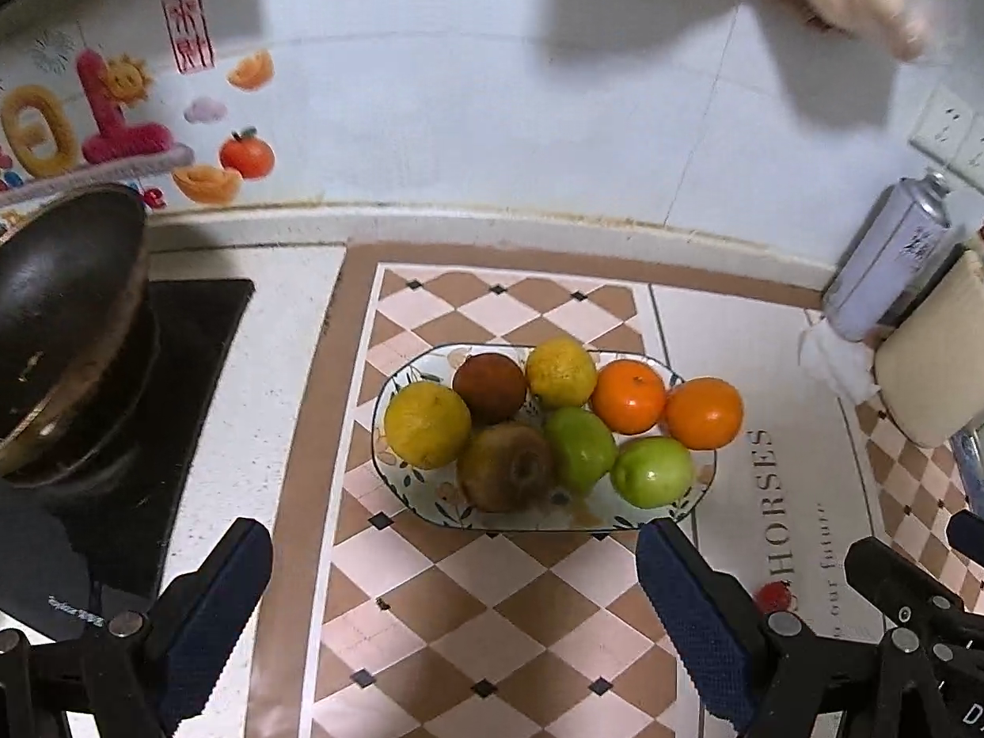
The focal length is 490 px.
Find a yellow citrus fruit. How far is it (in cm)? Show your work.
Location: (428, 420)
Opposite edges: (391, 399), (463, 450)
Size in the image = sqrt((463 - 391)^2 + (450 - 399)^2) = 88 px
True size ≈ 6.1 cm
Distance = focal length * true size / size in the image = 490 * 6.1 / 88 = 34.0 cm
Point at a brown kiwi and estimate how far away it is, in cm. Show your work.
Location: (507, 462)
Opposite edges: (459, 480), (553, 456)
Size in the image = sqrt((553 - 459)^2 + (480 - 456)^2) = 97 px
True size ≈ 6.5 cm
Distance = focal length * true size / size in the image = 490 * 6.5 / 97 = 32.8 cm
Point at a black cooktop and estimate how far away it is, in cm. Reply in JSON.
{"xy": [67, 556], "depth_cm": 31.3}
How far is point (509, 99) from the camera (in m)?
0.378
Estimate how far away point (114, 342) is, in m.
0.291
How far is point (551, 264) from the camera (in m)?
0.505
